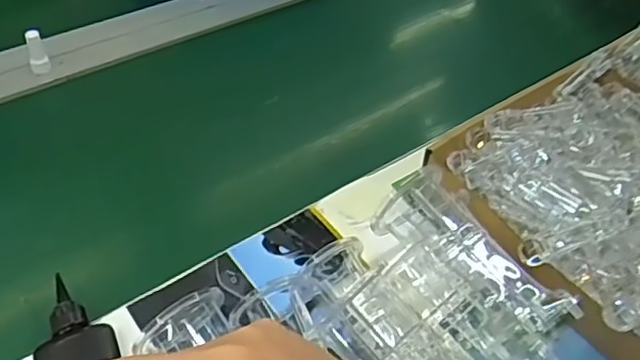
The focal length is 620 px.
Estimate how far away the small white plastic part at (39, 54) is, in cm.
68.6
